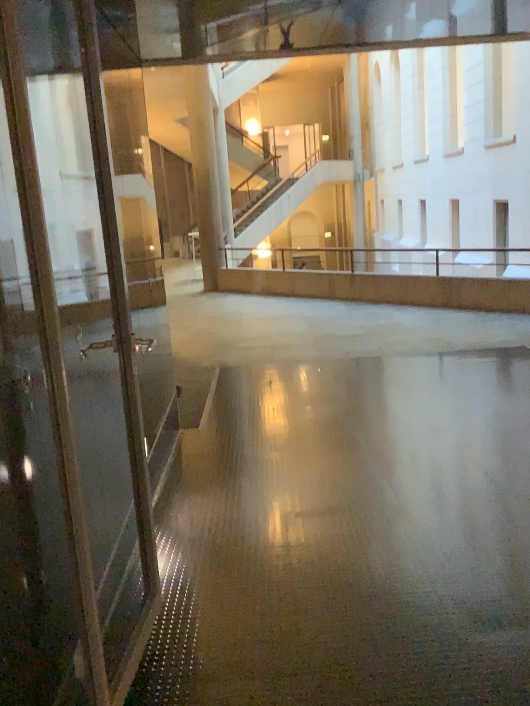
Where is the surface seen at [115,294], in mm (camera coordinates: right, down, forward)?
(-536, -210, 2576)

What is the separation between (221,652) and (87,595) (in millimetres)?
690

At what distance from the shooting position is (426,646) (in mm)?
2510

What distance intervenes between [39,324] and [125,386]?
2.27 feet

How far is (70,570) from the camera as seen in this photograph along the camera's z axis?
218cm

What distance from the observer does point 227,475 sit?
4.34 meters

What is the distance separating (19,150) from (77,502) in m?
0.97

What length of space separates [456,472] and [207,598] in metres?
1.77

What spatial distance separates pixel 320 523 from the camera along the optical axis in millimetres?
3615

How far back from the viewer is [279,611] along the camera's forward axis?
2.80m

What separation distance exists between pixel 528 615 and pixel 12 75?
2.46m

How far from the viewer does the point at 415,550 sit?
3244 millimetres

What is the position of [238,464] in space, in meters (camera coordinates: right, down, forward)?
(-0.17, 0.70, 4.50)

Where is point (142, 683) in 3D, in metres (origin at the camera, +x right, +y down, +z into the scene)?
(-0.40, 1.08, 2.38)

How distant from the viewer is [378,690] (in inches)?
90.0

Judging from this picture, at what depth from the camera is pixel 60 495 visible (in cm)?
204

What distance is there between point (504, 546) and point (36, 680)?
6.55ft

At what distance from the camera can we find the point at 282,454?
4625 millimetres
